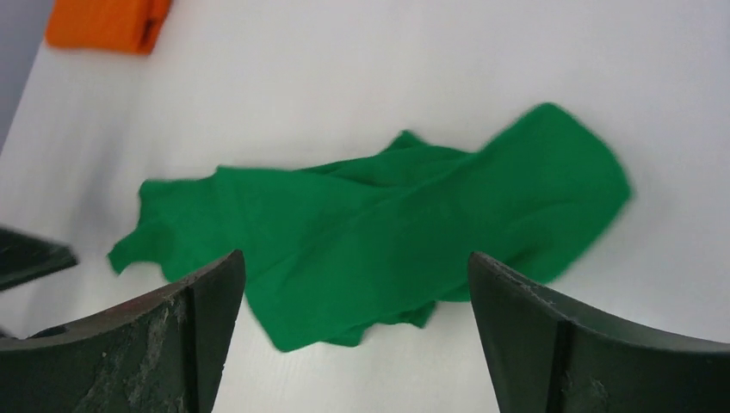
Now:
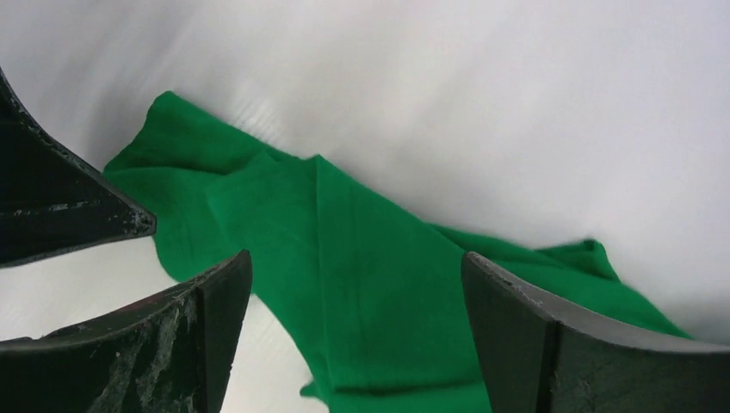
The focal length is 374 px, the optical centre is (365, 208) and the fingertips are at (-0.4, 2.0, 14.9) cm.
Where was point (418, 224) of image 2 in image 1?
[289, 174]
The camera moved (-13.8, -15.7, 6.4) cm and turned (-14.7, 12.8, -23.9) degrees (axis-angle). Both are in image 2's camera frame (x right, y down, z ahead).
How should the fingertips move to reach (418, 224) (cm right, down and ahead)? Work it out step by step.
Same point in image 1: (289, 174)
Lens distortion: small
Corrected for the turn = (289, 174) rotated by (14.7, -12.8, 23.9) degrees = (235, 17)
Disparity in y = 17 − 224 = -207 px
Pixels from centre = 17 − 208 = -191 px
Depth = (focal length × move down − pixels from centre × move ahead) ÷ disparity = (374 × (-15.7) − (-191) × 6.4) ÷ (-207) = (-5871.8 − (-1222.4)) ÷ (-207) = -4649.4 ÷ (-207) = 22.5 cm
Right of the camera = (x − centre x) × depth ÷ focal length = (418 − 365) × 22.5 ÷ 374 = 3.2 cm
Down from the camera = (y − centre y) × depth ÷ focal length = (224 − 208) × 22.5 ÷ 374 = 1.0 cm
From the fingertips = (right, down, depth) − fingertips = (3.2, 1.0, 22.5) − (-0.4, 2.0, 14.9) = (3.6, -1.0, 7.6) cm
Between the fingers? no
